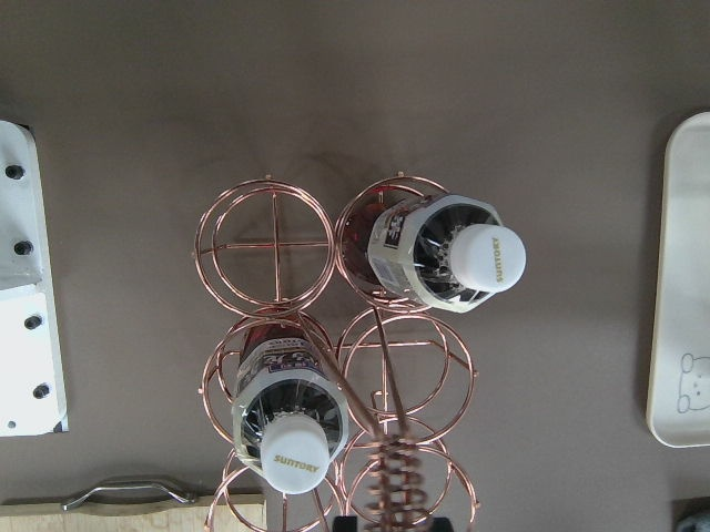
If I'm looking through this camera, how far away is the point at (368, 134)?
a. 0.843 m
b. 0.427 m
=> b. 0.427 m
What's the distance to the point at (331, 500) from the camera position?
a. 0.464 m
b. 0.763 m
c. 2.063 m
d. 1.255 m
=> a. 0.464 m
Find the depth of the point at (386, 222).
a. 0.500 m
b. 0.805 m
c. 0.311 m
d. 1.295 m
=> c. 0.311 m
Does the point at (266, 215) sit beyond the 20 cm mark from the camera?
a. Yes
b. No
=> a. Yes
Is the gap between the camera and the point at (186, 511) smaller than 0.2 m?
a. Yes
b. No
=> b. No
